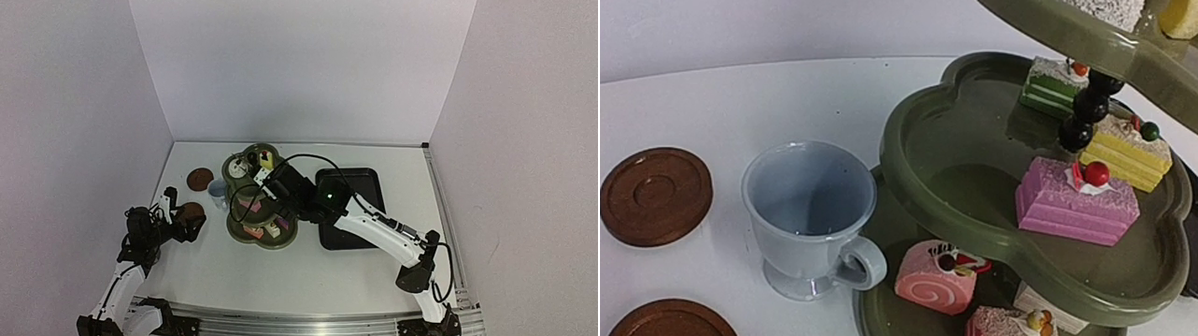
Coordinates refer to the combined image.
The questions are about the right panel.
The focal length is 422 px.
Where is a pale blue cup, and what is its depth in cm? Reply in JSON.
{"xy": [807, 214], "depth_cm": 31.3}
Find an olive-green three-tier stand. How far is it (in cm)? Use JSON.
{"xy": [952, 165], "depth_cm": 25.4}
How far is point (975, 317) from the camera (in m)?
0.303
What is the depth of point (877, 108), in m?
0.494
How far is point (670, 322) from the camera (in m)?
0.253
